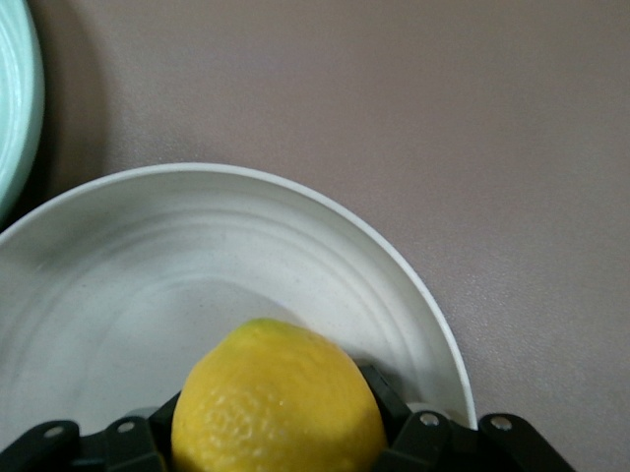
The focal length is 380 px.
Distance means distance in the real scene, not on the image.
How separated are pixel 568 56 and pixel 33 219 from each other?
0.728 ft

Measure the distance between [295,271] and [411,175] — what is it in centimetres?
6.3

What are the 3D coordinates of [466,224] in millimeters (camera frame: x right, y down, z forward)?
(62, -5, 158)

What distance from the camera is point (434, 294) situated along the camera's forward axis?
0.15m

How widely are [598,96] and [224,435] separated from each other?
0.19 m

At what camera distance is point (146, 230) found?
0.15 metres

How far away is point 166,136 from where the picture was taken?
16.0cm

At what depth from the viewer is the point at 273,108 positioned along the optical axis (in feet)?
0.53

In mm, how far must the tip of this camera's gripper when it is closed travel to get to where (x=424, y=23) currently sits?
163

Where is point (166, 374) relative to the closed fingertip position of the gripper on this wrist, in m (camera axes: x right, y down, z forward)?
(-0.049, -0.006, -0.014)

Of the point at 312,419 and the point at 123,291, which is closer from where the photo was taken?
the point at 312,419

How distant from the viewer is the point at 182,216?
14.6 cm

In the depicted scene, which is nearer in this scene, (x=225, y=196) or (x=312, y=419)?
(x=312, y=419)

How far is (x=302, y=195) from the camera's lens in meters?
0.14

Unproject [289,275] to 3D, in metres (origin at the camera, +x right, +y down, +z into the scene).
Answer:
(-0.011, 0.015, 0.150)

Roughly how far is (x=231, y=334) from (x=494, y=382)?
0.11 m

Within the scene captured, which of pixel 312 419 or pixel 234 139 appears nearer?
pixel 312 419

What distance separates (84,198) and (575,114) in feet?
0.65

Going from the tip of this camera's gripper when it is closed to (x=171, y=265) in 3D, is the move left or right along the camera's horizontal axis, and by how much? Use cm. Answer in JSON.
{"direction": "left", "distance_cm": 4.7}

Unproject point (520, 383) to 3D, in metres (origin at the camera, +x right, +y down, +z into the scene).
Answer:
(0.082, 0.059, 0.153)

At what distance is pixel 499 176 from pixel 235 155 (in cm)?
11.1

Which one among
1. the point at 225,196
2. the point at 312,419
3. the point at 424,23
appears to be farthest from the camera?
the point at 424,23

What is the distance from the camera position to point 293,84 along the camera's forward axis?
162 millimetres

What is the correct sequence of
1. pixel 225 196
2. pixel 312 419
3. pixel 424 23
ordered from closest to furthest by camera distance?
pixel 312 419
pixel 225 196
pixel 424 23

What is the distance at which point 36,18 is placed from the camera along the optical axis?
164mm

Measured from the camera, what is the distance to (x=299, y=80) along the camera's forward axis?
0.531ft
